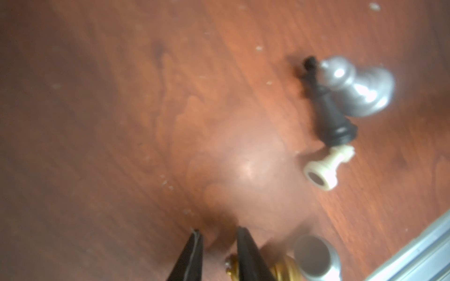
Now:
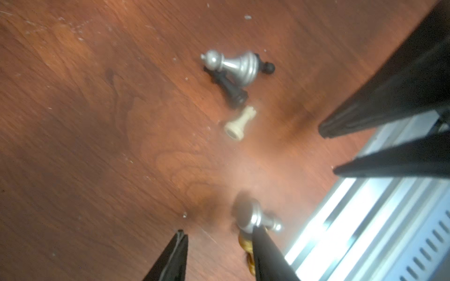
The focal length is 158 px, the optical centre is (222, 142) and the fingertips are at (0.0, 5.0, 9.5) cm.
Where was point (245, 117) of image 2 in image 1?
[339, 158]
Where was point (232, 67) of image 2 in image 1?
[356, 90]
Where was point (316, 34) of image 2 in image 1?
out of view
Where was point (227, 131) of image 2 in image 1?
[309, 172]
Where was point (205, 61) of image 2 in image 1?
[324, 71]
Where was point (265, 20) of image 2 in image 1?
[396, 19]
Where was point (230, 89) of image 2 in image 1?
[333, 116]
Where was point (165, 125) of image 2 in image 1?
[225, 146]
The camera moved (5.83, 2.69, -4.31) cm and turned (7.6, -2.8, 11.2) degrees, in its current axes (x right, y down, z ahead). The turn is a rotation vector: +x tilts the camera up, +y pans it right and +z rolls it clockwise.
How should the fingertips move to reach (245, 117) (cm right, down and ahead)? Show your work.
Same point in image 1: (339, 158)
Lens distortion: small
Corrected for the turn = (339, 158) rotated by (-7.6, 2.8, -11.2) degrees = (356, 155)
Shift in x = 356 − 245 = 111 px
Pixels from centre = 356 − 222 = 134 px
Depth = (focal length × move right − pixels from centre × move ahead) ÷ shift = (158 × 5.83 − 134 × (-4.31)) ÷ 111 = (921.14 − (-577.54)) ÷ 111 = 1498.68 ÷ 111 = 13.5 cm
Right of the camera = (x − centre x) × depth ÷ focal length = (245 − 222) × 13.5 ÷ 158 = 2.0 cm
Down from the camera = (y − centre y) × depth ÷ focal length = (117 − 142) × 13.5 ÷ 158 = -2.1 cm
From the fingertips = (right, down, depth) − fingertips = (2.0, -2.1, 13.5) − (0.0, 5.0, 9.5) = (2.0, -7.1, 4.0) cm
Is that point where the fingertips would close? no
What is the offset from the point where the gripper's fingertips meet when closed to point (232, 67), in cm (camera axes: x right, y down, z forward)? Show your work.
Same point in image 1: (356, 90)
Lens distortion: small
Corrected for the turn = (356, 90) rotated by (-7.6, 2.8, -11.2) degrees = (352, 85)
Shift in x = 352 − 232 = 120 px
Pixels from centre = 352 − 222 = 130 px
Depth = (focal length × move right − pixels from centre × move ahead) ÷ shift = (158 × 5.83 − 130 × (-4.31)) ÷ 120 = (921.14 − (-560.3)) ÷ 120 = 1481.44 ÷ 120 = 12.3 cm
Right of the camera ≈ 0.8 cm
Down from the camera ≈ -5.5 cm
From the fingertips = (right, down, depth) − fingertips = (0.8, -5.5, 12.3) − (0.0, 5.0, 9.5) = (0.8, -10.5, 2.8) cm
Is that point where the fingertips would close? no
